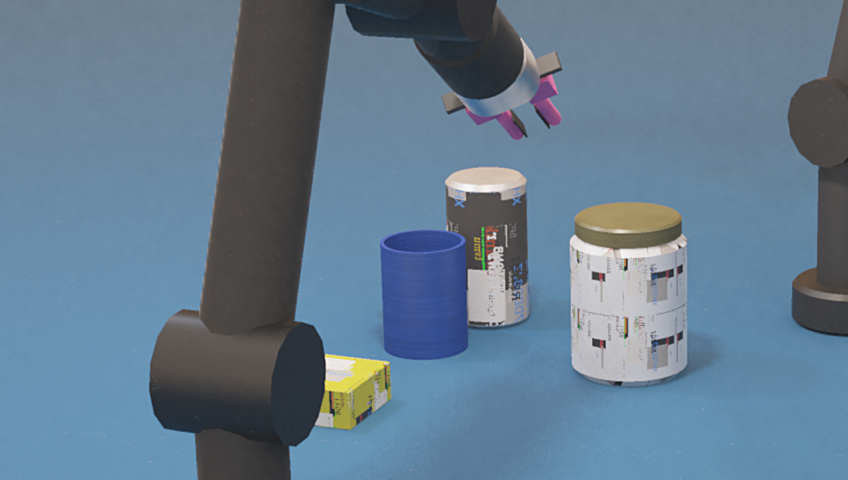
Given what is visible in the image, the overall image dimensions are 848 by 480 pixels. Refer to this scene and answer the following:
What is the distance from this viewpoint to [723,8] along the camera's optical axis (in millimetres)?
3223

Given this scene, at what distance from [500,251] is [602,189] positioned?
452 millimetres

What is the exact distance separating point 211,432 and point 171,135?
1331mm

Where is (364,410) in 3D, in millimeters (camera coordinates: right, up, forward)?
(-44, -125, 1715)

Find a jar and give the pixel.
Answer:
[628, 294]

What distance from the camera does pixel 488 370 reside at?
71.37 inches

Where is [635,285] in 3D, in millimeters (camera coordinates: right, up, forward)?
(157, -34, 1740)

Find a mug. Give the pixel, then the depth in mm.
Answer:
[424,294], 1826 mm

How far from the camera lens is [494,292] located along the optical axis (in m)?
1.896

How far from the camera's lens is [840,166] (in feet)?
6.045

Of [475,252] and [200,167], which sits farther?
[200,167]

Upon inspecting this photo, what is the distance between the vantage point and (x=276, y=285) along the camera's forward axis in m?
1.296

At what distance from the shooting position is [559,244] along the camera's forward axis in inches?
84.23

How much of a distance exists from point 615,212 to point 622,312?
0.271ft

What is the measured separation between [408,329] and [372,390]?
0.400 ft

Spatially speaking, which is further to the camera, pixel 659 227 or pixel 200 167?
pixel 200 167

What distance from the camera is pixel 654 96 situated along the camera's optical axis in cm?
271.2

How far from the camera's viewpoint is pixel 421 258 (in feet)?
5.963
